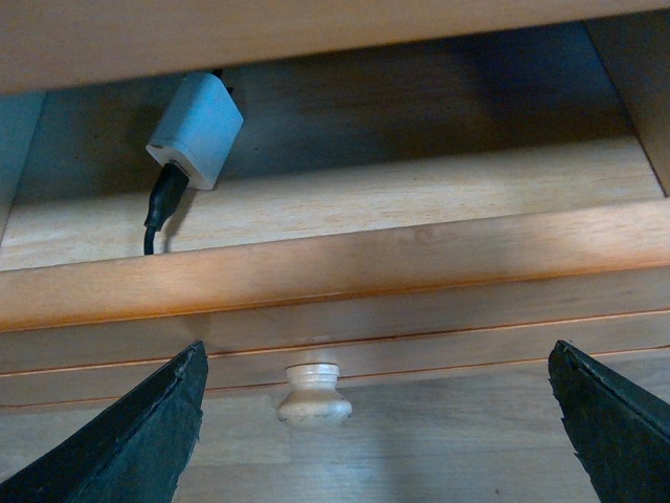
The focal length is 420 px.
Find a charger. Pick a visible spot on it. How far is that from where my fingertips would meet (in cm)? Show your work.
Where the fingertips would meet: at (368, 350), depth ≈ 10.0 cm
Charger: at (199, 126), depth ≈ 19.4 cm
Forward = object depth - fingertip depth = 19.4 - 10.0 = 9.4 cm
Right of the fingertips ≈ -7.2 cm
Down from the fingertips ≈ -8.3 cm
Straight-line distance = √(forward² + right² + down²) = √(9.4² + (-7.2)² + (-8.3)²) = 14.5 cm
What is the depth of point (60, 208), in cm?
21.6
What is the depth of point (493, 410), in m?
0.422
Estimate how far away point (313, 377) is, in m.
0.131
